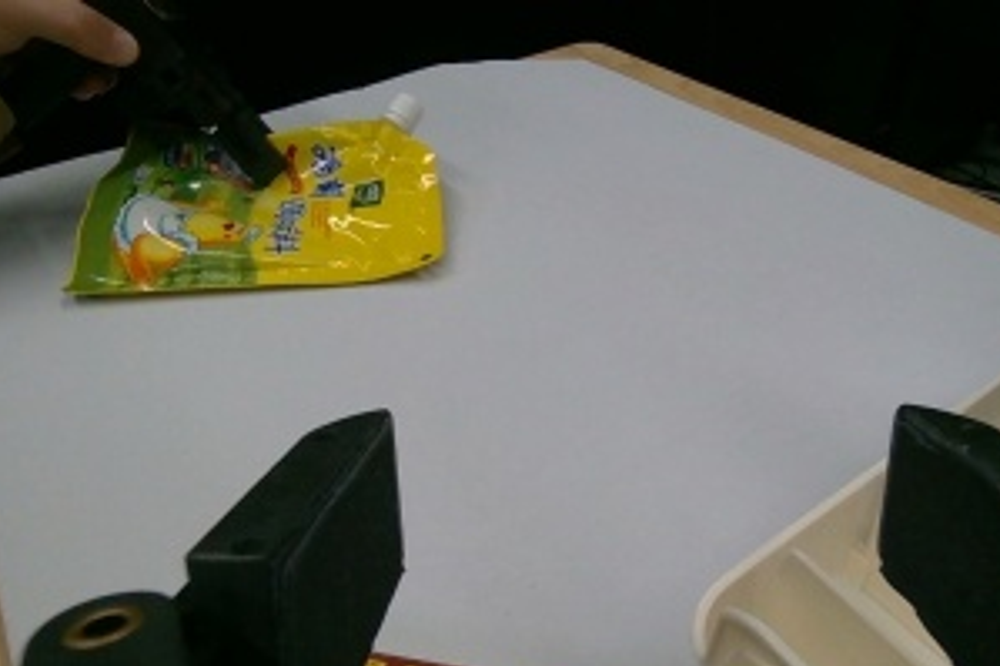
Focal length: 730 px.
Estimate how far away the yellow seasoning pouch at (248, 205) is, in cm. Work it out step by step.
Physical size ~ 20.0 cm
Opposite edges: (81, 225), (436, 183)
Size in pixels = sqrt((436 - 81)**2 + (225 - 183)**2) = 357 px
Distance = focal length * physical size / size in pixels = 730 * 20.0 / 357 = 40.9 cm
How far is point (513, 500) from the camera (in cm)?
28.9
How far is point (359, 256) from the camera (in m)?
0.407
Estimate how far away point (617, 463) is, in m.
0.302
